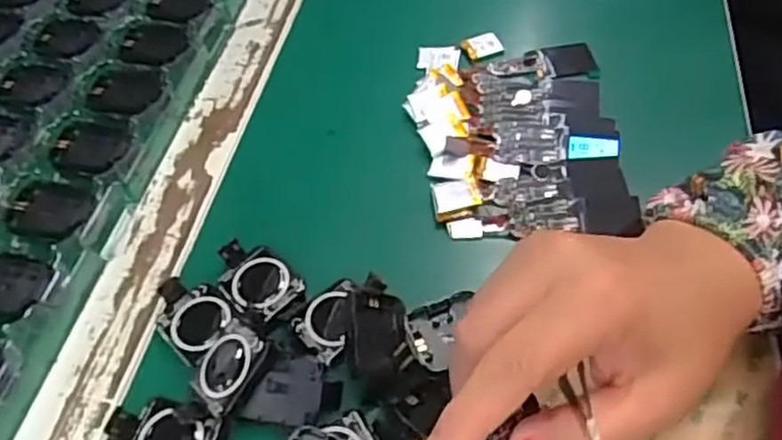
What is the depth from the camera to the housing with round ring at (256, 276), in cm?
34.3
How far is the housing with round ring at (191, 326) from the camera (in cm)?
32.9
